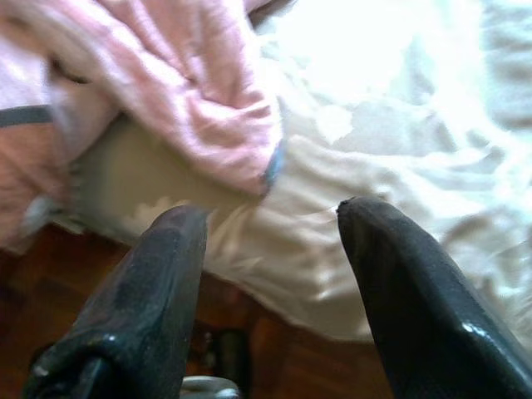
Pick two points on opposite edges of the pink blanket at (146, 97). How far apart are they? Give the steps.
Actual size ≈ 15.1 cm
Endpoints: (41, 97), (273, 97)
Apparent size = 273 - 41 = 232 px
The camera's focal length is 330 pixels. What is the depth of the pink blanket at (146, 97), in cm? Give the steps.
Distance = focal length × actual size / apparent size = 330 × 15.1 / 232 = 21.5 cm
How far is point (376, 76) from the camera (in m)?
0.29
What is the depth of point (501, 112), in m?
0.29
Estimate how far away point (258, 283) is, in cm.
29.4
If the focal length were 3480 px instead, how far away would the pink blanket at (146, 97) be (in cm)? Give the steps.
Distance = focal length × actual size / apparent size = 3480 × 15.1 / 232 = 226.5 cm
